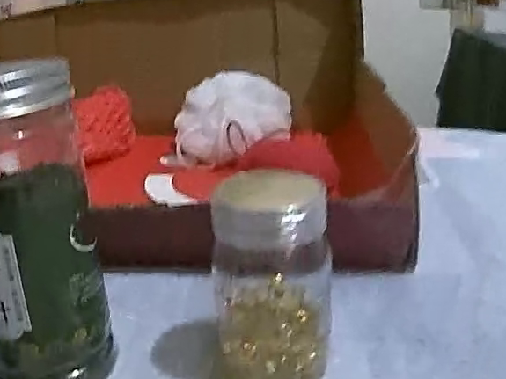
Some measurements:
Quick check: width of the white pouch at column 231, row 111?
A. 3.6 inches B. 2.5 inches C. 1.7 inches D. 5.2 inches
A. 3.6 inches
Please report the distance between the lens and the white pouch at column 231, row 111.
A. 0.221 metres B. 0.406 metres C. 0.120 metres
B. 0.406 metres
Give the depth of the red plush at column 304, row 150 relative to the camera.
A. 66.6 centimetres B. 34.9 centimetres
B. 34.9 centimetres
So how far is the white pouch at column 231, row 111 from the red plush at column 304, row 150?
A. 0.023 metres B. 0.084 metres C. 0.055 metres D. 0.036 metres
B. 0.084 metres
